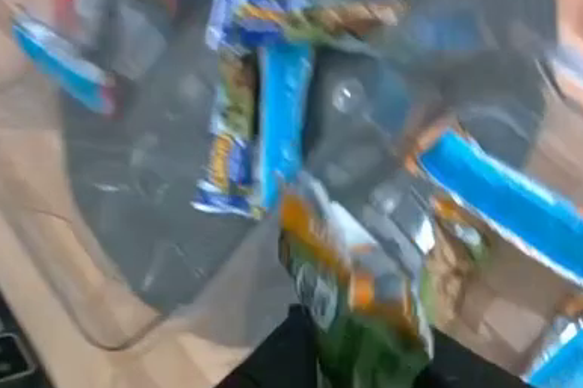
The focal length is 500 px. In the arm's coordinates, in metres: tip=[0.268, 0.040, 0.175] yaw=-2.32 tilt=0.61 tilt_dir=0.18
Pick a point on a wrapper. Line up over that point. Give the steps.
Wrapper: pixel (358, 385)
Spot straight below the gripper: (492, 275)
Error right in the picture: about 0.010 m (as if seen from straight overhead; perspective puts the point's pixel left of the landing spot)
Error up in the picture: about -0.005 m
Picture right, in the arm's axes = (cos(yaw), sin(yaw)) = (cos(-2.32), sin(-2.32)) = (-0.681, -0.732)
Picture up, in the arm's axes = (-sin(yaw), cos(yaw)) = (0.732, -0.681)
Move = error right * picture right + error up * picture up = 0.010 * (-0.681, -0.732) + (-0.005) * (0.732, -0.681) = (-0.010, -0.004) m
Goal = tip + move = (0.268, 0.040) + (-0.010, -0.004) = (0.258, 0.036) m
Distance to move = sqrt((-0.010)^2 + (-0.004)^2) = 0.011 m
Lined up before the move (within 0.02 m)? 0.011 < 0.02, so yes
